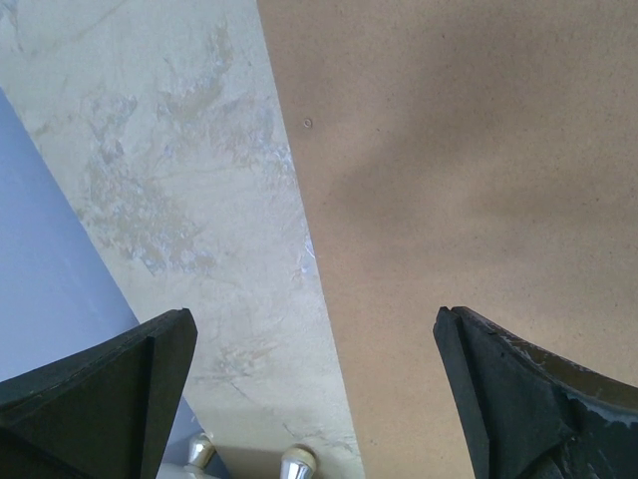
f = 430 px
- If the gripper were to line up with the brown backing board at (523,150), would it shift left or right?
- Right
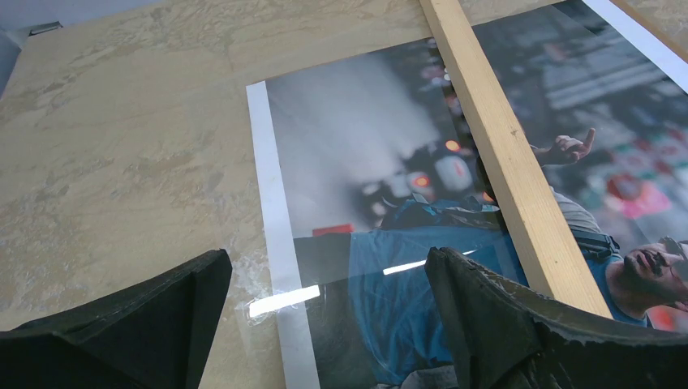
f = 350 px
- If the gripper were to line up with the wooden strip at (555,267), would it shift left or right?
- Right
